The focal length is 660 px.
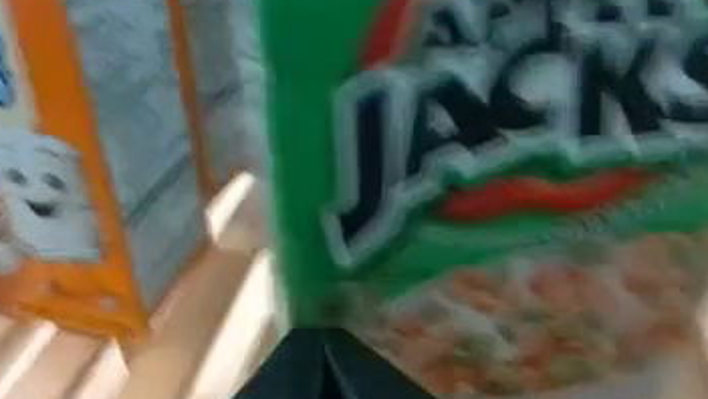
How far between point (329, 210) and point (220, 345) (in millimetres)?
67

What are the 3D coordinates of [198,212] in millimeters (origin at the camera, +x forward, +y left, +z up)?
(173, 42, -4)

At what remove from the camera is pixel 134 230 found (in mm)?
141

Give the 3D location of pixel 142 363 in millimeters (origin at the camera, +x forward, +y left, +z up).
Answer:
(146, 50, -38)

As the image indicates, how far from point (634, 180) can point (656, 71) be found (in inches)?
0.65

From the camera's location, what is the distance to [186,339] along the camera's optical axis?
152 millimetres

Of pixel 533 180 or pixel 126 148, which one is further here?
pixel 126 148

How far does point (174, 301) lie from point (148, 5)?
0.238 ft

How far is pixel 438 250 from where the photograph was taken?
0.345ft

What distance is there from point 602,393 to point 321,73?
0.285ft

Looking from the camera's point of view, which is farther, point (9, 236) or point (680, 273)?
point (9, 236)

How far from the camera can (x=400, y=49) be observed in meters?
0.09

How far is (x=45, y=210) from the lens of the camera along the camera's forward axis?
13.6 cm

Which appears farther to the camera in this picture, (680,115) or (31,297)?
(31,297)

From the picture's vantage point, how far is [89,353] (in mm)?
149

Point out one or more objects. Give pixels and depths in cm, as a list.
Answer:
- glossy green box (533, 117): 9.6 cm

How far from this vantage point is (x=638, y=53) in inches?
3.69

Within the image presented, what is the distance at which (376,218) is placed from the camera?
0.331 ft
